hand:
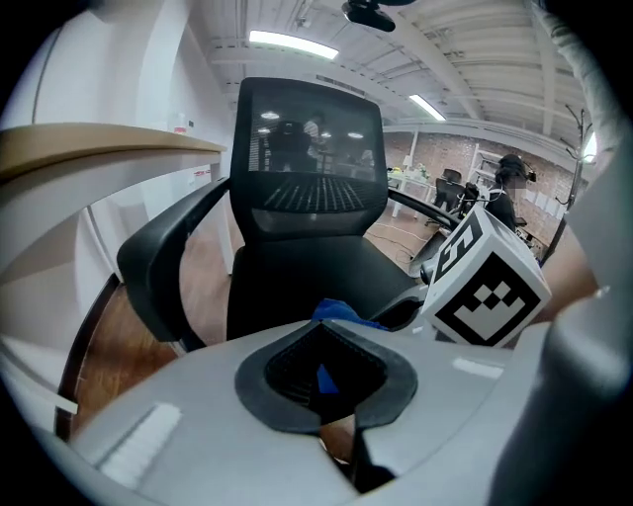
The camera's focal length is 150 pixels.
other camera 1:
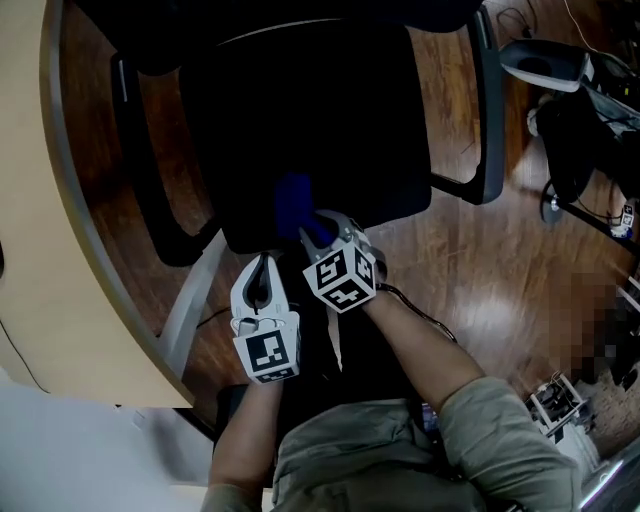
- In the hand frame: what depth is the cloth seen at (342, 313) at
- 21.1 centimetres.
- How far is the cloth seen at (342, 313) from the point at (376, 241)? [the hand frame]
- 156.0 centimetres.
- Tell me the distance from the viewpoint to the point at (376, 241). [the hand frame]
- 162.7 centimetres.
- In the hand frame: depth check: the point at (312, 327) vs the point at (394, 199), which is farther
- The point at (394, 199).
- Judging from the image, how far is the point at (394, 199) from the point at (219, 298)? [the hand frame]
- 100.4 centimetres.
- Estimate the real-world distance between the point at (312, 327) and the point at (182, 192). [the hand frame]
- 208.3 centimetres.
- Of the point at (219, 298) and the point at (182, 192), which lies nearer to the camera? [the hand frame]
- The point at (219, 298).
